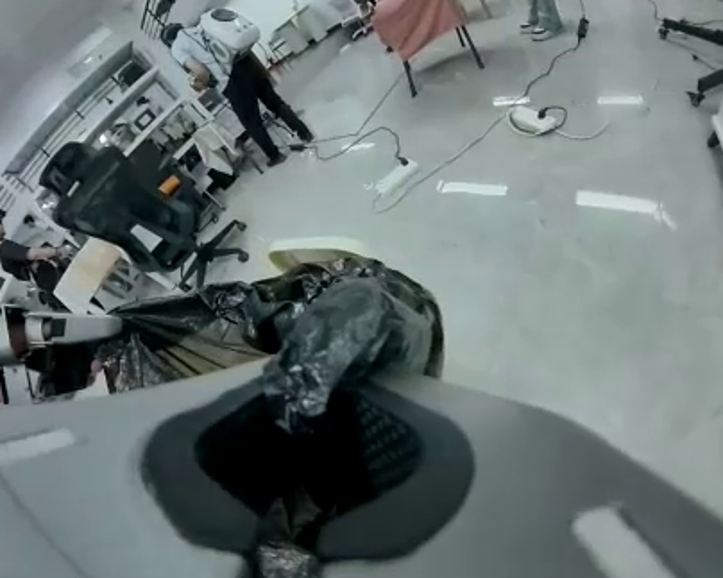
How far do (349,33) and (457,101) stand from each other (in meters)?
4.303

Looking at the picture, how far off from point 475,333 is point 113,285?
3493 millimetres

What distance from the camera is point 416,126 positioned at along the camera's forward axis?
1414mm

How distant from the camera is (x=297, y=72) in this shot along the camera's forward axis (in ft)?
11.795

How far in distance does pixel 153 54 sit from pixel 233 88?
172.4 centimetres

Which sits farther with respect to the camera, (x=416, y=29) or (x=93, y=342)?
(x=416, y=29)

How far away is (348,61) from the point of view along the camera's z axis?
3033 mm

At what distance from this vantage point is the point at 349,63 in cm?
294.4

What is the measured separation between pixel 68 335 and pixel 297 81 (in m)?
4.888

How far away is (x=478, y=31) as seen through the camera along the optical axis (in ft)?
5.454

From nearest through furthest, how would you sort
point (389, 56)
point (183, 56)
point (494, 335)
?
point (494, 335)
point (183, 56)
point (389, 56)

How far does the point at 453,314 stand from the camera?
0.851 metres

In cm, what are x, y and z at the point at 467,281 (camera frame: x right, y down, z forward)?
(34.1, -1.5, 87.4)

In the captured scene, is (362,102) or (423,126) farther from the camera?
(362,102)

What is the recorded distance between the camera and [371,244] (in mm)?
1149

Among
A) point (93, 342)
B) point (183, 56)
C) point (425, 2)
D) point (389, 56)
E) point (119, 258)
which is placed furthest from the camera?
point (389, 56)

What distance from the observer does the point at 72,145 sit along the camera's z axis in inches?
25.97

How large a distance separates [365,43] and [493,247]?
4.336m

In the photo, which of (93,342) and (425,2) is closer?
(93,342)

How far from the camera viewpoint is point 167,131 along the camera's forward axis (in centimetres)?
277.3

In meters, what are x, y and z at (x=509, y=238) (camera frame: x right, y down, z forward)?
(0.493, -0.147, 0.862)

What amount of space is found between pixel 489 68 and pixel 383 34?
730 millimetres

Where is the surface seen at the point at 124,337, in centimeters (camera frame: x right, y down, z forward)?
(-23.2, 6.2, 21.5)
